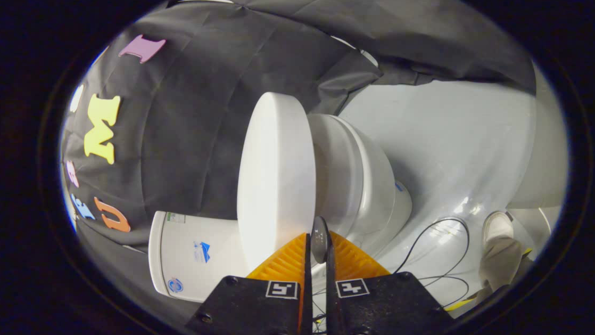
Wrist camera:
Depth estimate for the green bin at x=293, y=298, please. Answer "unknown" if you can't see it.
unknown
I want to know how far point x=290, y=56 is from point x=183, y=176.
The estimated distance from point x=183, y=176 to point x=290, y=56 is 35.0 inches.
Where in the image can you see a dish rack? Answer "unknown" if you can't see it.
unknown
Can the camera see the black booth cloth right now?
yes
